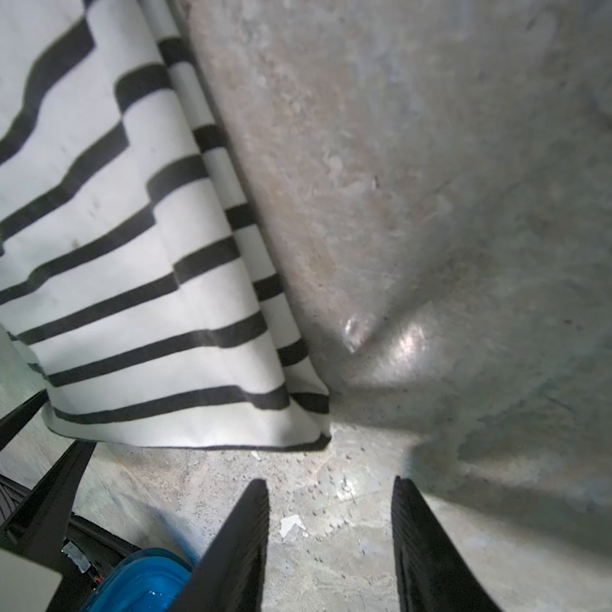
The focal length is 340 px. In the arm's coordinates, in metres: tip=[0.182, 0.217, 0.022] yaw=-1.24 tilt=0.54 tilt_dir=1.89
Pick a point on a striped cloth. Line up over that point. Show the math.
Striped cloth: at (27, 122)
Where the gripper would land: (350, 452)
Gap right in the image ≈ -0.088 m
Gap up in the image ≈ 0.086 m
Image right, in the arm's axes = (cos(yaw), sin(yaw)) = (cos(-1.24), sin(-1.24)) = (0.325, -0.946)
Image up, in the arm's axes = (-sin(yaw), cos(yaw)) = (0.946, 0.325)
Move = gap right × image right + gap up × image up = -0.088 × (0.325, -0.946) + 0.086 × (0.946, 0.325) = (0.053, 0.111) m
Goal = tip + move = (0.182, 0.217) + (0.053, 0.111) = (0.235, 0.328) m
Distance to move = √(0.053² + 0.111²) = 0.123 m
Lined up before moving (within 0.02 m)? 0.123 ≥ 0.02, so no
